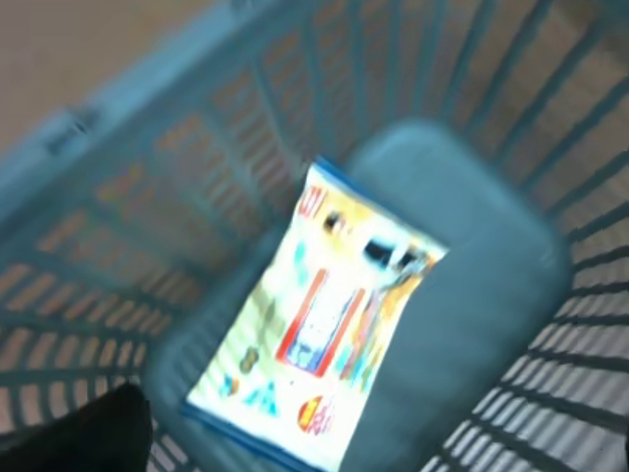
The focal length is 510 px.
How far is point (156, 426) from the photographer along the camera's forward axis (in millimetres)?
414

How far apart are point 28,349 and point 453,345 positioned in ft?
1.012

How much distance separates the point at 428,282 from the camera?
444 mm

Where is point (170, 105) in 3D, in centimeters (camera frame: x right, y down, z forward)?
(-6.7, -6.2, 25.0)

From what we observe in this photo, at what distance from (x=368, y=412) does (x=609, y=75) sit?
31.2 cm

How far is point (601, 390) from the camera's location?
0.267 m

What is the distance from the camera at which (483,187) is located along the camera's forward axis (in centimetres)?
46.0

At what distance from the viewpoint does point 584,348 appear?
32.4cm

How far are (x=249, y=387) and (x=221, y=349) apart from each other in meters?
0.040

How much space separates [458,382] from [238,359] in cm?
18.5

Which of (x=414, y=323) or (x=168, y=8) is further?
(x=168, y=8)

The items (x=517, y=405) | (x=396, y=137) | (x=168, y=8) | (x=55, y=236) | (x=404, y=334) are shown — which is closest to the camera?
(x=55, y=236)

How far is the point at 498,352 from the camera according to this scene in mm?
422

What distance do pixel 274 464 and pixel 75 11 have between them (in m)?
0.461

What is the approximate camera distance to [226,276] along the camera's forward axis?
1.483 feet

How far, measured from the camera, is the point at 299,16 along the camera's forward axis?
265 mm

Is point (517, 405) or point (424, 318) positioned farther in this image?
point (424, 318)

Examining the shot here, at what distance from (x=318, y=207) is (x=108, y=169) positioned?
201 mm

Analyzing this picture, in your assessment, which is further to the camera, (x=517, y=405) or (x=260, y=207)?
(x=260, y=207)

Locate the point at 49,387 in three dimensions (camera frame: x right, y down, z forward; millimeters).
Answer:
(-160, 92, 329)

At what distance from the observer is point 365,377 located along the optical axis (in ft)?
1.374

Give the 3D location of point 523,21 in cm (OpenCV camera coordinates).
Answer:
(13.4, -13.8, 30.8)

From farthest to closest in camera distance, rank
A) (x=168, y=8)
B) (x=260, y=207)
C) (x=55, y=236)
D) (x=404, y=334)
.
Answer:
1. (x=168, y=8)
2. (x=404, y=334)
3. (x=260, y=207)
4. (x=55, y=236)
